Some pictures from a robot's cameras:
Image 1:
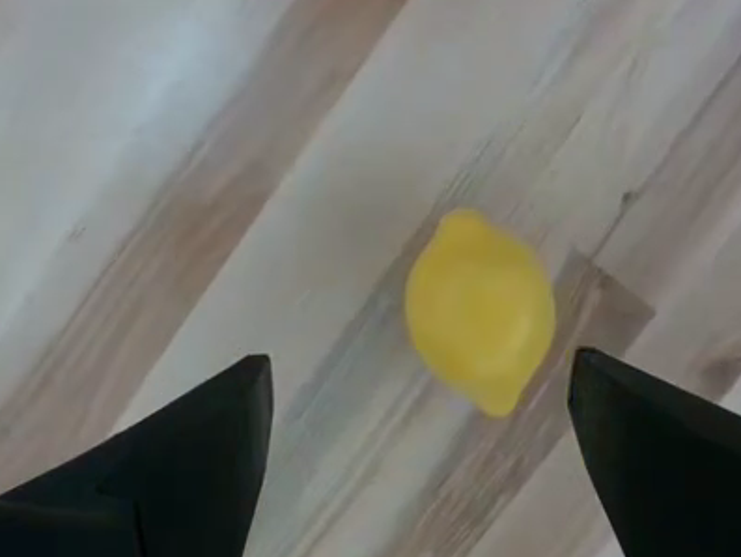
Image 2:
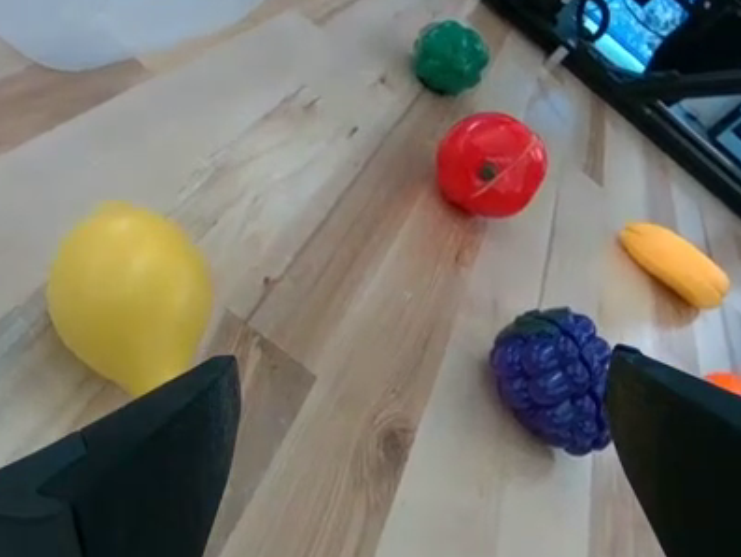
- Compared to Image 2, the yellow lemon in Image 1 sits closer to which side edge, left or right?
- Right
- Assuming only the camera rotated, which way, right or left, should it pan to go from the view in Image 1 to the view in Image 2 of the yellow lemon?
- Right
